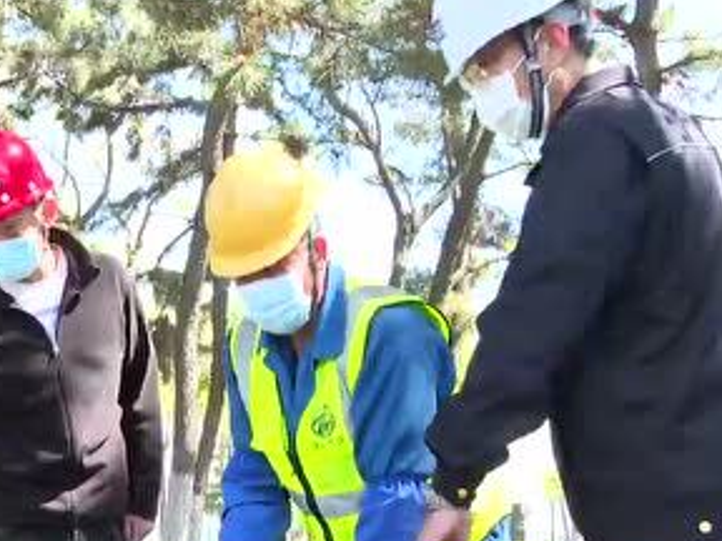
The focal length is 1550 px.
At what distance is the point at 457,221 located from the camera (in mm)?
17566

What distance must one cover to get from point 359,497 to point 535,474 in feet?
135

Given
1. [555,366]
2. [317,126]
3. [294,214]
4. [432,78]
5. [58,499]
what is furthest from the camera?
[317,126]

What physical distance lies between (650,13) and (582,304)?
10.6 m

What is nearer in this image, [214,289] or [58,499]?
[58,499]

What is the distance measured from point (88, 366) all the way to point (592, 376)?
196cm

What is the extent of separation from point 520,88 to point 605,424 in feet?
1.82

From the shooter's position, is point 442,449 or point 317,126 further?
point 317,126

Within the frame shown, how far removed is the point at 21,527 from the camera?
3.85 metres

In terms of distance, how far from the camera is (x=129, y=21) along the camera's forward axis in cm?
979

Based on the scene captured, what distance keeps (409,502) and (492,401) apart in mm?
475

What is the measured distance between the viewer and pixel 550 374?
2.29 meters

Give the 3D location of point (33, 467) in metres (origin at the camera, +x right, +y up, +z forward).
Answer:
(-0.83, -0.50, 3.88)

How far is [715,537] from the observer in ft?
7.67

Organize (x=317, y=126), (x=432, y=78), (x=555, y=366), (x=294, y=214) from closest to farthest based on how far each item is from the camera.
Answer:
(x=555, y=366) → (x=294, y=214) → (x=432, y=78) → (x=317, y=126)

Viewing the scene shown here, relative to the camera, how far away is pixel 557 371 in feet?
7.91

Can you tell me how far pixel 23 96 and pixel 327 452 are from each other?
50.4 feet

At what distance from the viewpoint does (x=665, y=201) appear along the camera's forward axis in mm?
2389

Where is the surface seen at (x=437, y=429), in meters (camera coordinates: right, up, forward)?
(0.11, -0.24, 2.33)

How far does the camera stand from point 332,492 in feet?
9.28

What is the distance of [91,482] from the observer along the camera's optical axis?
3.95m

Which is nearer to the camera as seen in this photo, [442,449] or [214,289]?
[442,449]

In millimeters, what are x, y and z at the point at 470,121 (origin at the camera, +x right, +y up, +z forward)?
(1156, 1591, 16852)
